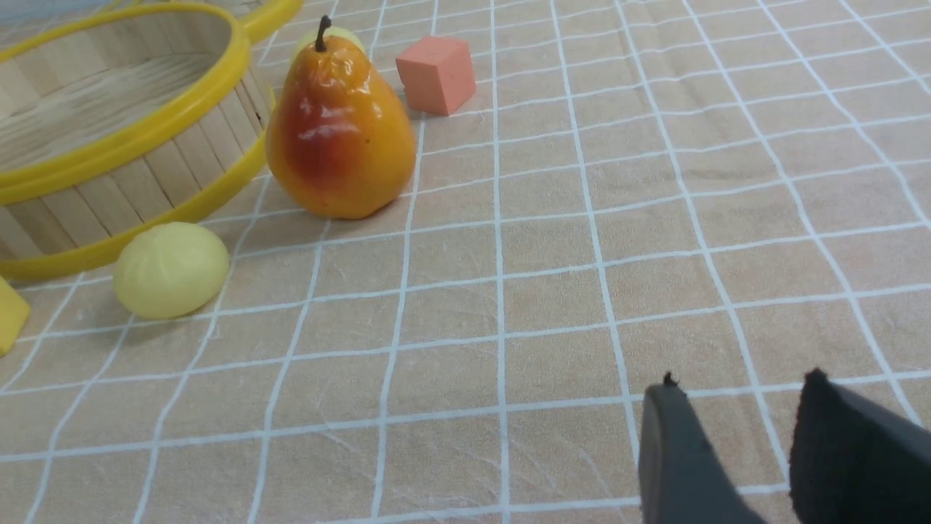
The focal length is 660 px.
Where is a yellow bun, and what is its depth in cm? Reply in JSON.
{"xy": [170, 270], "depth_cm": 31.7}
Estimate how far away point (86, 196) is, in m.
0.35
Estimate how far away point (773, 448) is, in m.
0.22
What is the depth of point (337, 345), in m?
0.30
